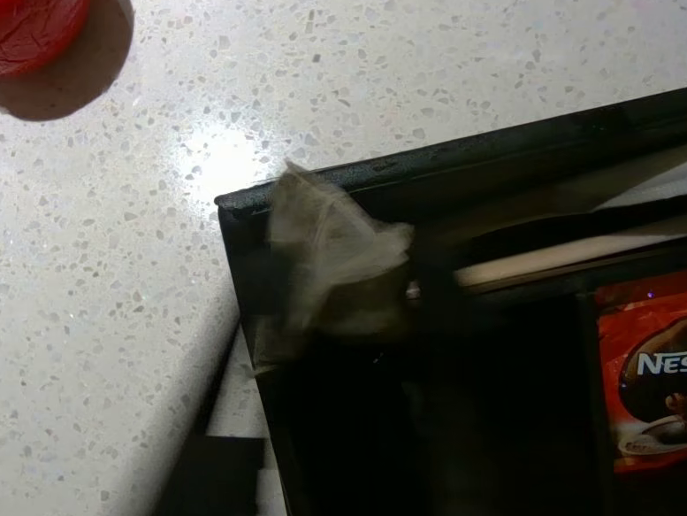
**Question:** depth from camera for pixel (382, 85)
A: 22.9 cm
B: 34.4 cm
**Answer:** A

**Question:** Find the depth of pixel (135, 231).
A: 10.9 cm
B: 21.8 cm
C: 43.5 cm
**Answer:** B

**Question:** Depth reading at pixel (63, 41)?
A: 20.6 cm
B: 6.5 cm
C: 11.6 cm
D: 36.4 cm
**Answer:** A

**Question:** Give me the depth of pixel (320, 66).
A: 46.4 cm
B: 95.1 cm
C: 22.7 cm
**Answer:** C

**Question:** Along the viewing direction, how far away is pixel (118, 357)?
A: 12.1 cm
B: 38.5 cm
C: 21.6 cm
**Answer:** C

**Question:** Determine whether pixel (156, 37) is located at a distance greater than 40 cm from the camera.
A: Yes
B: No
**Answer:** B

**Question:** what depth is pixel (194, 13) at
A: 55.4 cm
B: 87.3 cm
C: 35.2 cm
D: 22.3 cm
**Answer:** D

